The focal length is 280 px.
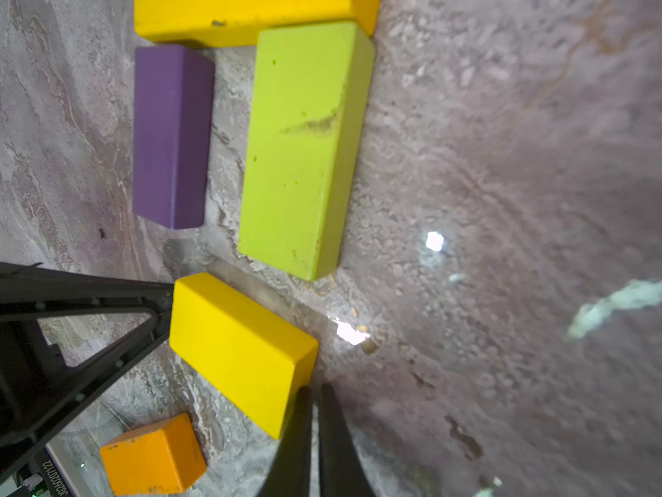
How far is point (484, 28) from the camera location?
6.5 centimetres

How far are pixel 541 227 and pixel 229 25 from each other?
0.10 m

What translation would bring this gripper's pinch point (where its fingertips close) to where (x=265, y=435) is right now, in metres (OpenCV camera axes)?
(-0.022, 0.024, 0.020)

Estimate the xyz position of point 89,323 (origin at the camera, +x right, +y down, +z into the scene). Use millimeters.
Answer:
(-169, 49, 184)

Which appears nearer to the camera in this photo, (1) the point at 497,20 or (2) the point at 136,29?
(1) the point at 497,20

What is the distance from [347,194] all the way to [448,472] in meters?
0.08

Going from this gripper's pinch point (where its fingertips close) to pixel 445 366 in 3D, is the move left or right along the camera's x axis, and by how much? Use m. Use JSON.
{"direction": "right", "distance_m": 0.037}

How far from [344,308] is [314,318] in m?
0.01

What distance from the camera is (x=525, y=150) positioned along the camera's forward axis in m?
0.07

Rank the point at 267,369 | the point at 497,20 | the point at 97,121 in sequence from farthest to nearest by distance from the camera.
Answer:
the point at 97,121 > the point at 267,369 > the point at 497,20

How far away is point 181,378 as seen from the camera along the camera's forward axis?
5.51 inches

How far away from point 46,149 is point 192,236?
164 millimetres

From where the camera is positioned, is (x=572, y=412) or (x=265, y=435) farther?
(x=265, y=435)

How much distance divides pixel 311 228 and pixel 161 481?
149mm

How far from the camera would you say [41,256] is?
21.3 centimetres

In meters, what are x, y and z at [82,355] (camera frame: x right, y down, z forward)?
(-0.188, 0.075, 0.198)

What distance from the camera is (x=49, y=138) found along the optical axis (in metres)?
0.18

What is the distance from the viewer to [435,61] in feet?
0.23

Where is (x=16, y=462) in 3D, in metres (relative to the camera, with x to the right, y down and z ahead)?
(-0.108, 0.068, 0.089)

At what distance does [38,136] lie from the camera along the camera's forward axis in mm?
186

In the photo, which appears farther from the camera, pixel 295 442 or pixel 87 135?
pixel 87 135

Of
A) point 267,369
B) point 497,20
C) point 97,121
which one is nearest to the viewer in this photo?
point 497,20

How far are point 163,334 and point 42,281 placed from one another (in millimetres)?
46

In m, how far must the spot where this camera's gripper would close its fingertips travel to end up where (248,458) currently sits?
0.06

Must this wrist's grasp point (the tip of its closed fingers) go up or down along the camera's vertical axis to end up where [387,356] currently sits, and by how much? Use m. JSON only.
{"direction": "up", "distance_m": 0.019}

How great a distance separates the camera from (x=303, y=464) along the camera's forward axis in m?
0.07

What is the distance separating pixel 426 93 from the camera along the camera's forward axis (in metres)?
0.07
